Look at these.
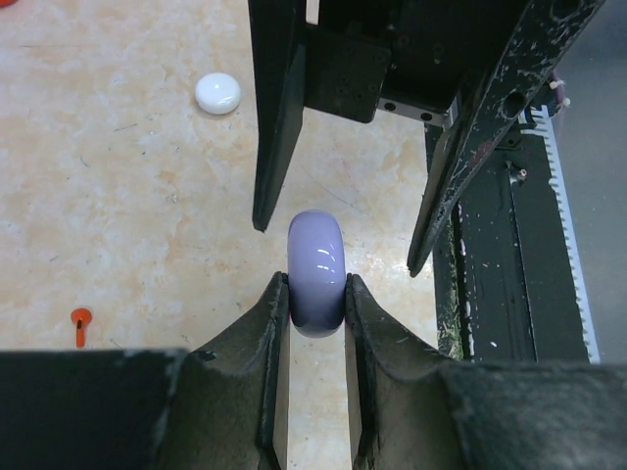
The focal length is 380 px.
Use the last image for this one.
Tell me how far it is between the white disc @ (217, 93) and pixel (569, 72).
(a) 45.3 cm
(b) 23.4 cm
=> a
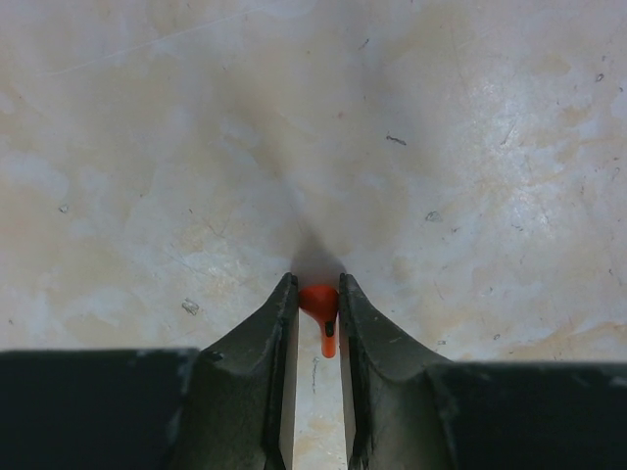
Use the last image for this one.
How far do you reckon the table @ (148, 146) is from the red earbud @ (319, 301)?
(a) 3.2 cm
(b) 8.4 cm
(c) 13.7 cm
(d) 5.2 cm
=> b
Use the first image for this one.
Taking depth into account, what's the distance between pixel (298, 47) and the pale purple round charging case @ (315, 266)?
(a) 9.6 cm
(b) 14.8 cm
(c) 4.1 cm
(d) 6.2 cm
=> a
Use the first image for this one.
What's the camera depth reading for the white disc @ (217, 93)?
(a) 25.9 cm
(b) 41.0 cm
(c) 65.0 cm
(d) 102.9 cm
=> b
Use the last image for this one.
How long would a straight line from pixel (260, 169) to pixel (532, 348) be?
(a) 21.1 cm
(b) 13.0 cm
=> b
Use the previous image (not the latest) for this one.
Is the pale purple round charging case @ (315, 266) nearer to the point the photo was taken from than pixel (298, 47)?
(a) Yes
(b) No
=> a
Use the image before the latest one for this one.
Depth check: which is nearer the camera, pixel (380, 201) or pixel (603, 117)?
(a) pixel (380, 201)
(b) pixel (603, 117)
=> a
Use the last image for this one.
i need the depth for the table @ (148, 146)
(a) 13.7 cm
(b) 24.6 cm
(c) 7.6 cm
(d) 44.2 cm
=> a
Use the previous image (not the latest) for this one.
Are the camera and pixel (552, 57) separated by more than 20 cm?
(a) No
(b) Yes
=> a
